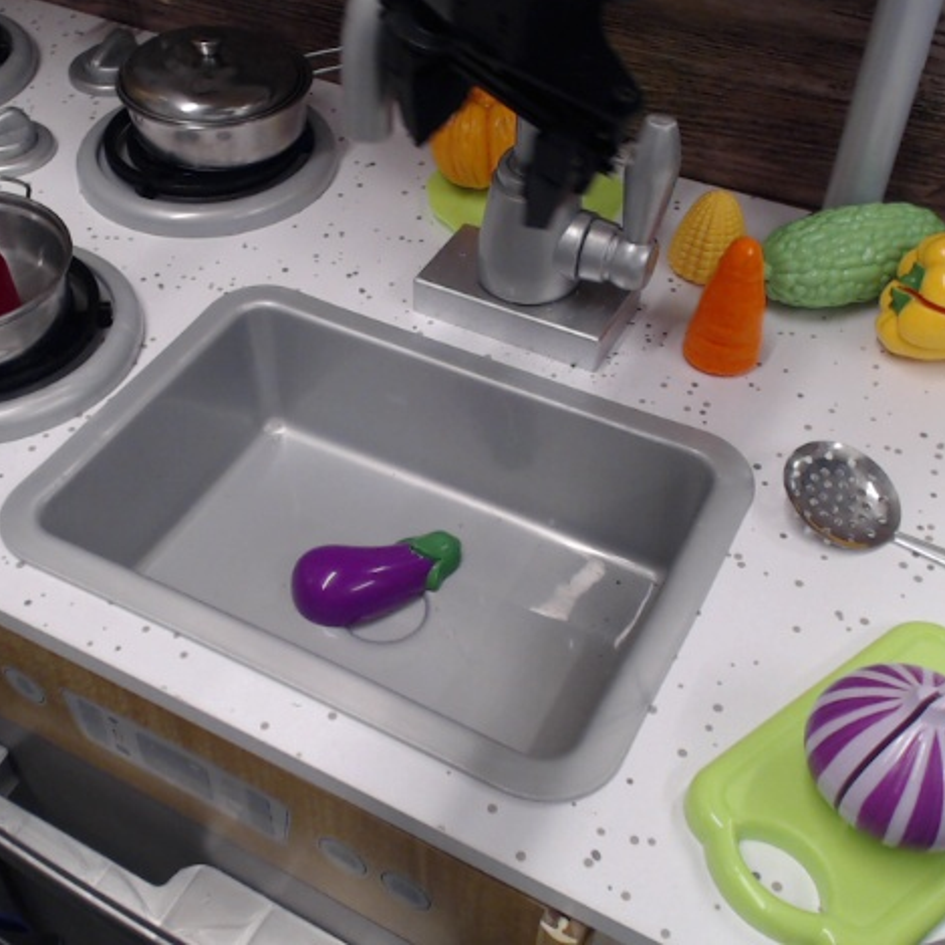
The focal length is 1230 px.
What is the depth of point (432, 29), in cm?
38.9
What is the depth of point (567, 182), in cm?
37.9
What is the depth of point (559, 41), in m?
0.362
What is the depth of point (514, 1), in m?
0.338
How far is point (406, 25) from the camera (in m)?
0.386
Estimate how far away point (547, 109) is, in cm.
37.4
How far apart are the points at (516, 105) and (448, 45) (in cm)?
3.0
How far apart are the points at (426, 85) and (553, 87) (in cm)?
6.6
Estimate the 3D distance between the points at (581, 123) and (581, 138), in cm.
0.4
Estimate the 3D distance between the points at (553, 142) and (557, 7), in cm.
3.8
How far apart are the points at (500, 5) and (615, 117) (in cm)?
4.5
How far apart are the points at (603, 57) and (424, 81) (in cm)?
7.1
